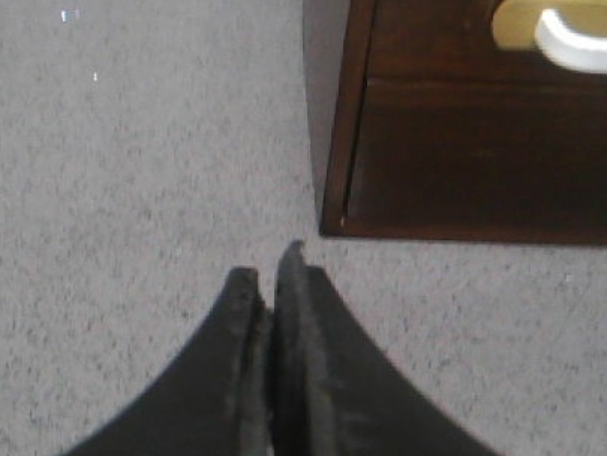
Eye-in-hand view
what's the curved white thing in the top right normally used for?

pulling something open

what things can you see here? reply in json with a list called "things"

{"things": ["dark brown wooden cabinet", "white handle", "grey speckled surface", "dark gripper"]}

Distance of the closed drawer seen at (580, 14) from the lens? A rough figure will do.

about 34 cm

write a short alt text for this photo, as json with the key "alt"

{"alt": "dark gripper over a grey speckled surface, with a dark brown wooden cabinet and a white handle at the top right"}

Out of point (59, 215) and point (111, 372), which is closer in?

point (111, 372)

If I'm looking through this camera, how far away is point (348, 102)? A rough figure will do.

about 37 cm

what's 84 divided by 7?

12

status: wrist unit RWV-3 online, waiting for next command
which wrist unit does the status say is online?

RWV-3

